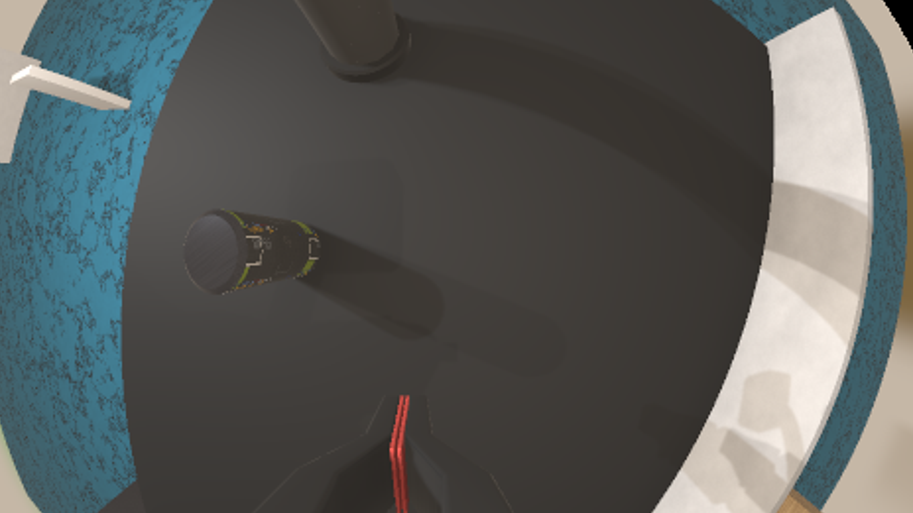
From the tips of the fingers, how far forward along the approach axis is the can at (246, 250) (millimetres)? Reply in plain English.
Projected onto the approach axis, the distance from the fingertips to the can at (246, 250) comes to 83mm.
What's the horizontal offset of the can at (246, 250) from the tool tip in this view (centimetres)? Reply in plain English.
The arm's lateral step to align the jaws with the can at (246, 250) is 10.0cm to the left.
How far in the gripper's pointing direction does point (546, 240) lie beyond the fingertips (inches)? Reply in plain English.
The remaining forward travel before the fingers are even with point (546, 240) is 8.2in.
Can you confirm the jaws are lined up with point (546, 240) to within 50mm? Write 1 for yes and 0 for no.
0
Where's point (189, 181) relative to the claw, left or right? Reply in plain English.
To bring the tool in line with point (189, 181), nudge it left.
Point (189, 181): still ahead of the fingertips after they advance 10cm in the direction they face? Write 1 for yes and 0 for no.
1
